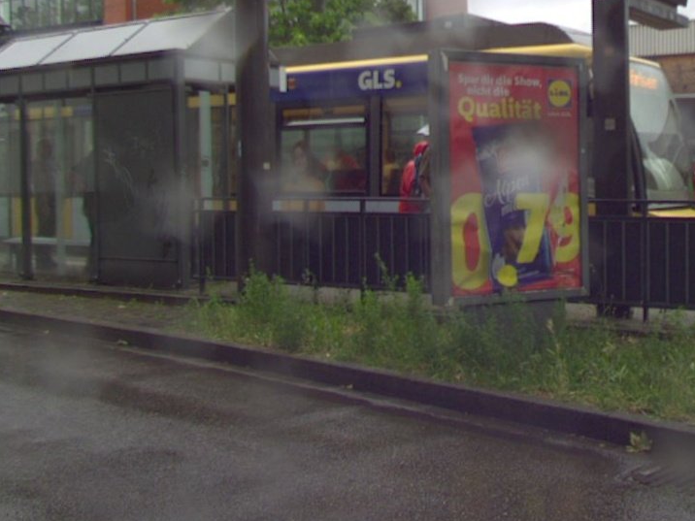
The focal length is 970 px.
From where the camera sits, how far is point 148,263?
11144 mm

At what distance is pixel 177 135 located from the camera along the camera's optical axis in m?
10.7

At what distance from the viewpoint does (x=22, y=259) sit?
12481 mm

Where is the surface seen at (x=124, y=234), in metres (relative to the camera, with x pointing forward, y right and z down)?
(11.39, -2.49, -0.31)

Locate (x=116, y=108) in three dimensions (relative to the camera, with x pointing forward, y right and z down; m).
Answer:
(11.24, -2.57, -1.69)

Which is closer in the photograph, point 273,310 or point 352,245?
point 273,310

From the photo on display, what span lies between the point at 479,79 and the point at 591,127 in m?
1.10

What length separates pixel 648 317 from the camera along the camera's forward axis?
7.60 m

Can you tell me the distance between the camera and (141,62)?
10947 mm

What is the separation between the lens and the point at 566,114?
7367 millimetres

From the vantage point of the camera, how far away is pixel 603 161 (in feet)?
25.6

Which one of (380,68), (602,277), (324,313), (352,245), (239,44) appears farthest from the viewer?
(380,68)

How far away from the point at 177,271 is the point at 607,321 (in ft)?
16.4

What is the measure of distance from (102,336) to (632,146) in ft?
17.3

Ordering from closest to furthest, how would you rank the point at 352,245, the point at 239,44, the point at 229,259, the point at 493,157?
the point at 493,157
the point at 352,245
the point at 229,259
the point at 239,44

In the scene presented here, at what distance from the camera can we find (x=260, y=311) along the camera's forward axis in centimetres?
883

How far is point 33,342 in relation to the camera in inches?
398

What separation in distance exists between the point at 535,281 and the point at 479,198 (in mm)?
802

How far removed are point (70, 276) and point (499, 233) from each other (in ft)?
22.1

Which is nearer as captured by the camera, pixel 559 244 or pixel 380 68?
pixel 559 244

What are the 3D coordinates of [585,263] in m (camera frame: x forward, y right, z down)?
(7.45, 1.87, 0.03)

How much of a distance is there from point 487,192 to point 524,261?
1.96ft

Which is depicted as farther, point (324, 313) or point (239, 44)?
point (239, 44)
